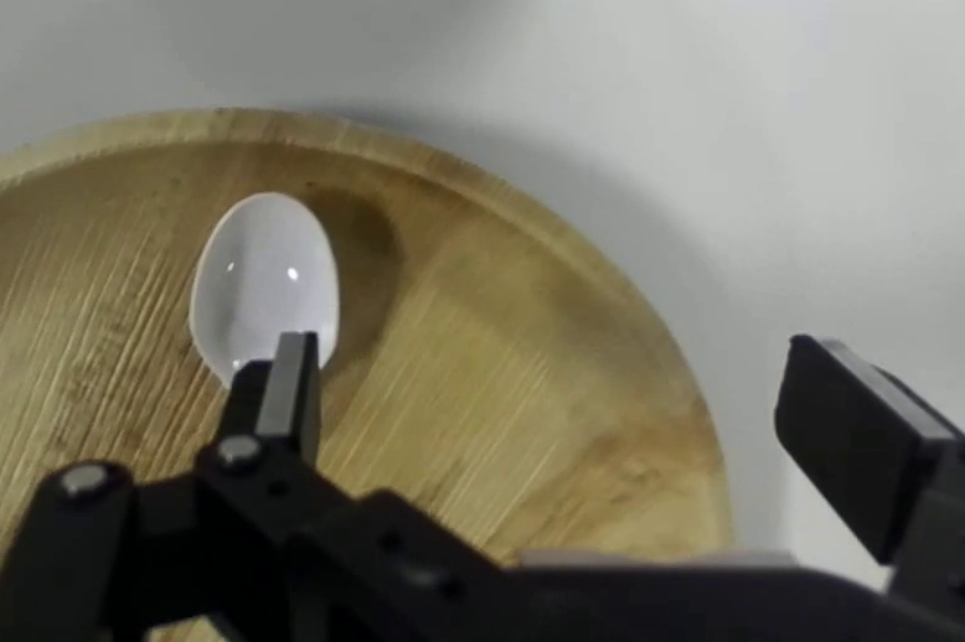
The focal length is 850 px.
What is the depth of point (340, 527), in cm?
9.2
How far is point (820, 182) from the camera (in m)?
0.24
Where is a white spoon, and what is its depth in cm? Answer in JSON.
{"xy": [267, 280], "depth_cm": 21.1}
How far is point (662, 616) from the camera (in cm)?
8.1
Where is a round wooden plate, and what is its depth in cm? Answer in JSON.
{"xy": [19, 398], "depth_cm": 22.1}
